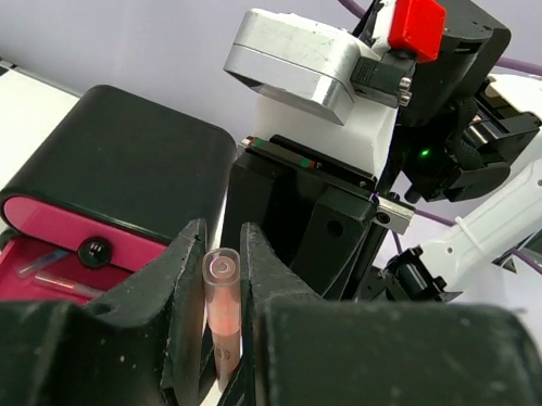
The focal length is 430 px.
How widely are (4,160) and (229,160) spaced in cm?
34.3

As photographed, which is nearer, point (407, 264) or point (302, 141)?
point (302, 141)

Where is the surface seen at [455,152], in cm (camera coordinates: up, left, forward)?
(3.0, -11.0, 26.1)

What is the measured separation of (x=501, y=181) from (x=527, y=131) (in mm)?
35

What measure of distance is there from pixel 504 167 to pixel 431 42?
0.16 meters

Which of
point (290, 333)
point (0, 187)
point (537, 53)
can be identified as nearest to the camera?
point (290, 333)

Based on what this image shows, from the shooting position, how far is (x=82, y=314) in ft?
0.13

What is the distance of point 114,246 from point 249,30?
290 millimetres

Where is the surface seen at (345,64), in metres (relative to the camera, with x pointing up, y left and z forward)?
(0.043, -0.023, 0.134)

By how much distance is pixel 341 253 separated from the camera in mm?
169

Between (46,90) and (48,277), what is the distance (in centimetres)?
43.9

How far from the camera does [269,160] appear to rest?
0.584ft

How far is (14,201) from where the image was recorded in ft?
1.16

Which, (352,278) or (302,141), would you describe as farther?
(352,278)

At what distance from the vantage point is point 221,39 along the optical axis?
693 mm

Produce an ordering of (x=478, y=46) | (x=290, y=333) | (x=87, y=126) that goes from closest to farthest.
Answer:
(x=290, y=333)
(x=478, y=46)
(x=87, y=126)

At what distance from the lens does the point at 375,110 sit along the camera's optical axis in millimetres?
161

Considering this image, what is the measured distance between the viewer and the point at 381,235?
199mm

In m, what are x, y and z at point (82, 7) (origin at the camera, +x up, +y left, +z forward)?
(0.331, 0.319, 0.682)

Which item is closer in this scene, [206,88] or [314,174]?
[314,174]

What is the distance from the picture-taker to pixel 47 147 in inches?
15.39

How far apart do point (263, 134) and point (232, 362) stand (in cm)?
9.7

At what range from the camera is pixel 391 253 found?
2.490ft
